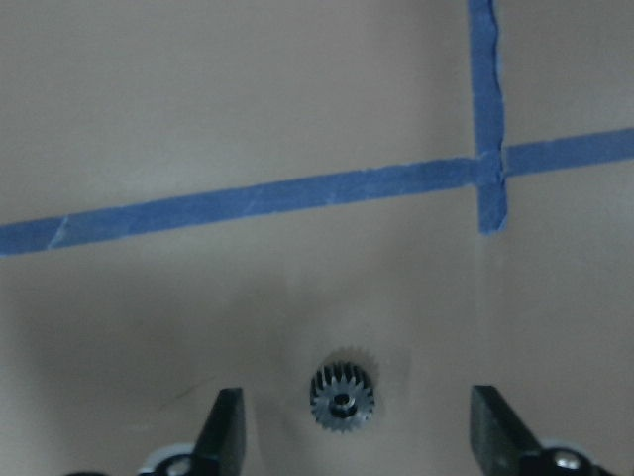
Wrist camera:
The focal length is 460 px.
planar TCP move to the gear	5 mm left; 4 mm up
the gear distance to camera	159 mm
